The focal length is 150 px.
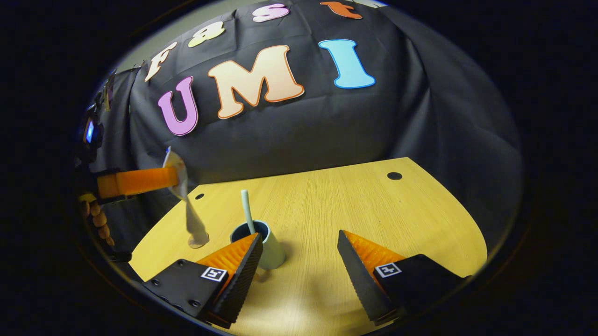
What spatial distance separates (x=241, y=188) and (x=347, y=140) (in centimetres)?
50.1

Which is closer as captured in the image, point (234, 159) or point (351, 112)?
point (351, 112)

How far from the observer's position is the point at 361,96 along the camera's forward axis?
18.53 inches

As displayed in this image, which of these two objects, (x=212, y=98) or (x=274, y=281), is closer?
(x=274, y=281)

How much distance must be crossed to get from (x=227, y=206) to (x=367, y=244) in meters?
0.513

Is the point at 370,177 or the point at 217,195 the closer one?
the point at 370,177

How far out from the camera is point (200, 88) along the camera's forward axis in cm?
46.5

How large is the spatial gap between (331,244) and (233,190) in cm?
50.0

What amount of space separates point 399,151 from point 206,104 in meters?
0.900

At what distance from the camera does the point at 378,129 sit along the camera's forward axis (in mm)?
526

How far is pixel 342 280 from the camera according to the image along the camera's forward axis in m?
0.186

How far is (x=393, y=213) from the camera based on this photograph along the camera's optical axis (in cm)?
30.2

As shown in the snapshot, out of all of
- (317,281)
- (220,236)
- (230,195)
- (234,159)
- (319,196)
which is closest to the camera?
(317,281)

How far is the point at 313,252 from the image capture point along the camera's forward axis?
0.867 ft

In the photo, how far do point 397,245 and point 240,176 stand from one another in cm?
69.0

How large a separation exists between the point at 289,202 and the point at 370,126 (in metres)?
0.446

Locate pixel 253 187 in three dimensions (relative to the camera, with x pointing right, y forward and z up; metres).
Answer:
(-0.189, 0.600, -0.076)

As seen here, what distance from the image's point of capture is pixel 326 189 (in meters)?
0.485

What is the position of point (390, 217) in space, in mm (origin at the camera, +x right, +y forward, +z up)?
(218, 294, -123)

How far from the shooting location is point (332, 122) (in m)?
0.536

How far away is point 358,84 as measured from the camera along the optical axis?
17.59 inches

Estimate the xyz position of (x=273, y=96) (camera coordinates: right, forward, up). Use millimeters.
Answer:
(-100, 507, 330)

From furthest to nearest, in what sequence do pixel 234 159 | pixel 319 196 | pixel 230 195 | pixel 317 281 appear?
pixel 234 159 → pixel 230 195 → pixel 319 196 → pixel 317 281
